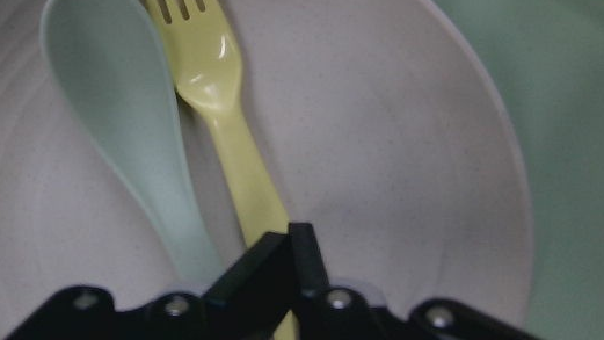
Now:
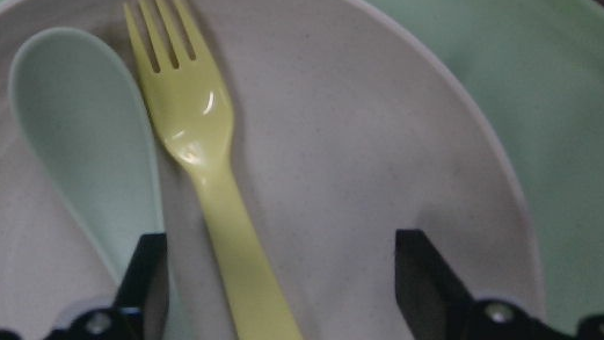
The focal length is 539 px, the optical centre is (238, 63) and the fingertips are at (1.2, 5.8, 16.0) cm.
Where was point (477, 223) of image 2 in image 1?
[470, 157]
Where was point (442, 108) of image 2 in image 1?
[437, 51]
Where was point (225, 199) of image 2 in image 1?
[237, 139]
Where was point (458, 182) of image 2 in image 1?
[454, 120]
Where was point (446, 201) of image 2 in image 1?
[443, 137]
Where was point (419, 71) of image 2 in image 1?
[415, 16]
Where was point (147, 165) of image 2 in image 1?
[168, 107]
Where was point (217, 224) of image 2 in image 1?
[230, 162]
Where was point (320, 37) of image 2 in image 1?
out of view
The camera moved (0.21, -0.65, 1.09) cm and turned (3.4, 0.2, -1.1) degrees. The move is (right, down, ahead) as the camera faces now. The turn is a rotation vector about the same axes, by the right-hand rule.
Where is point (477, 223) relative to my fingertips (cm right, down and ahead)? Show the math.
Match in image 1: (470, 157)
Lens distortion: small
Without the rotation = (470, 157) rotated by (-3.4, -0.2, 1.1) degrees = (468, 195)
Shift in y = 195 − 223 = -28 px
Pixels from centre = 195 − 63 = 132 px
Depth = (focal length × move down − pixels from centre × move ahead) / shift = (539 × (-0.65) − 132 × 1.09) / (-28) = (-350.35 − 143.88) / (-28) = -494.23 / (-28) = 17.7 cm
Right of the camera = (x − centre x) × depth / focal length = (477 − 238) × 17.7 / 539 = 7.8 cm
Down from the camera = (y − centre y) × depth / focal length = (223 − 63) × 17.7 / 539 = 5.3 cm
From the fingertips = (right, down, depth) − fingertips = (7.8, 5.3, 17.7) − (1.2, 5.8, 16.0) = (6.6, -0.5, 1.7) cm
If I closed now, would that point be between the fingertips? no
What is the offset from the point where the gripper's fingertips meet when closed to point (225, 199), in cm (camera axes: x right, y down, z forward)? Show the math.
Match in image 1: (237, 139)
Lens distortion: small
Without the rotation = (237, 139) rotated by (-3.4, -0.2, 1.1) degrees = (233, 172)
Shift in y = 172 − 199 = -27 px
Pixels from centre = 172 − 63 = 109 px
Depth = (focal length × move down − pixels from centre × move ahead) / shift = (539 × (-0.65) − 109 × 1.09) / (-27) = (-350.35 − 118.81) / (-27) = -469.16 / (-27) = 17.4 cm
Right of the camera = (x − centre x) × depth / focal length = (225 − 238) × 17.4 / 539 = -0.4 cm
Down from the camera = (y − centre y) × depth / focal length = (199 − 63) × 17.4 / 539 = 4.4 cm
From the fingertips = (right, down, depth) − fingertips = (-0.4, 4.4, 17.4) − (1.2, 5.8, 16.0) = (-1.6, -1.4, 1.4) cm
If I closed now, would that point be between the fingertips? maybe
